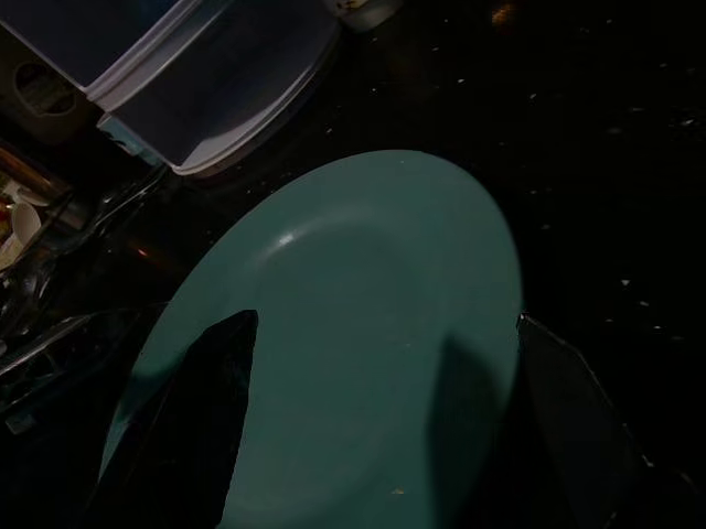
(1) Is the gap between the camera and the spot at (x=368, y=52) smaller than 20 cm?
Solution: no
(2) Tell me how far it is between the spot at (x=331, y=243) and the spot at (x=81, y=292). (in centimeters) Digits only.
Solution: 37
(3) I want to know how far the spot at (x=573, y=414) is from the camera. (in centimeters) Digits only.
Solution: 8
